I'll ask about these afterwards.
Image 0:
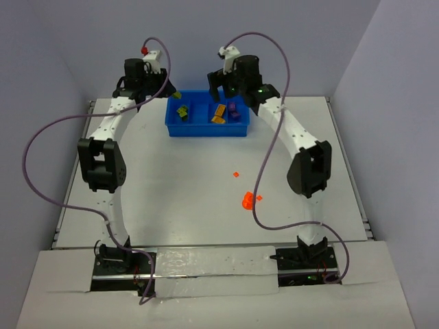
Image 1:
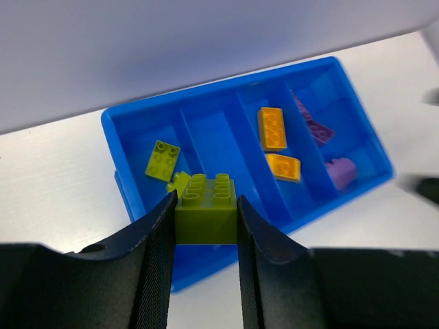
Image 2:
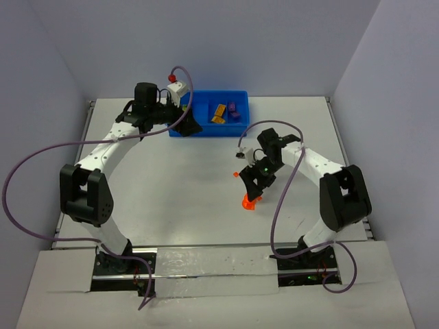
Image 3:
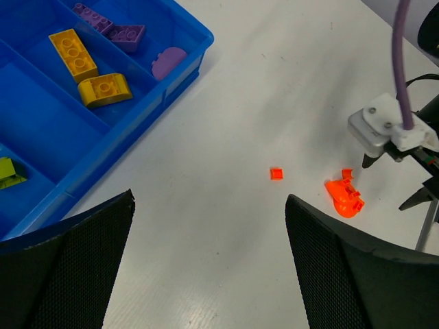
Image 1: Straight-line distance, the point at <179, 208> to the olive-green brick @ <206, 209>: 1.4cm.
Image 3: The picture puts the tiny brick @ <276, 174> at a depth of 40.4cm.
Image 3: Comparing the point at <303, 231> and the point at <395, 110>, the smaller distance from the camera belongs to the point at <303, 231>.
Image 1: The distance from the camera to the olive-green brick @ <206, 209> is 12.8cm.
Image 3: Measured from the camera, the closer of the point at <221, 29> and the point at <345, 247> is the point at <345, 247>.
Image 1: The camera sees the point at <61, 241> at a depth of 30.9cm.
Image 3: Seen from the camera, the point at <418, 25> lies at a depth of 57.9cm.
